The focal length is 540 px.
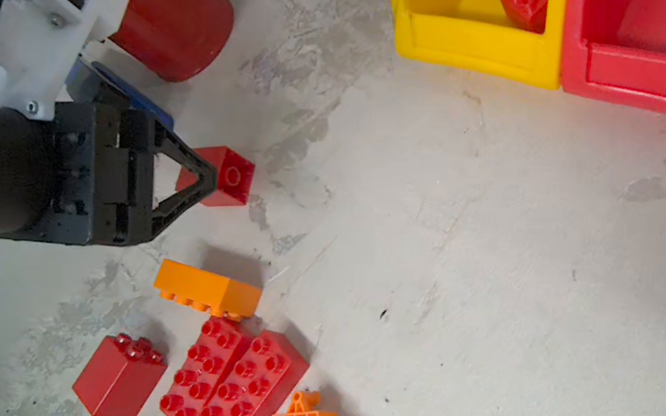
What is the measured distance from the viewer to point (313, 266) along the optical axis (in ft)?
1.27

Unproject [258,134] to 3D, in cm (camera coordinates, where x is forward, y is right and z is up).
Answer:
(46.1, -5.3, 5.5)

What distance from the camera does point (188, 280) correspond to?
0.40m

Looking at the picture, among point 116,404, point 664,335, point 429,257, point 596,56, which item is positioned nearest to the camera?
point 664,335

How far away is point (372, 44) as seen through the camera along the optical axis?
431mm

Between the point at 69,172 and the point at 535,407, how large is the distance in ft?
0.85

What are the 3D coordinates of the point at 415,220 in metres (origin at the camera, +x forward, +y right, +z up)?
(0.355, 0.056, -0.008)

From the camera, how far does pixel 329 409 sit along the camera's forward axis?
1.130 ft

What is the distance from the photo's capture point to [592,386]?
0.26m

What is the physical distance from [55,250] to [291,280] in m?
0.25

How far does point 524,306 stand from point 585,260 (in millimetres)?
43

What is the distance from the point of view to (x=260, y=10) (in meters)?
0.52

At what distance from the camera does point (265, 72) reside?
48.4 cm

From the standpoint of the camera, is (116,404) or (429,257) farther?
(116,404)

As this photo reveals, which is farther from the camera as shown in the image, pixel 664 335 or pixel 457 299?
pixel 457 299

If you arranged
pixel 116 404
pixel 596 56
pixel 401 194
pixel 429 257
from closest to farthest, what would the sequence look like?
pixel 596 56
pixel 429 257
pixel 401 194
pixel 116 404

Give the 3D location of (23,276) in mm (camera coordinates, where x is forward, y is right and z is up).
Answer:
(554, -256, -55)

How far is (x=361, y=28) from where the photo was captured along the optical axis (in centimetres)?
44.4

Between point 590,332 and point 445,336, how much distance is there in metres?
0.09

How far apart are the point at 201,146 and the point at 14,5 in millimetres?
187

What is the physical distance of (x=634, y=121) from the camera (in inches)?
11.53

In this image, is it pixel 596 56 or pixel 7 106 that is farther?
pixel 7 106

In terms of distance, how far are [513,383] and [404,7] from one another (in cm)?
23.0
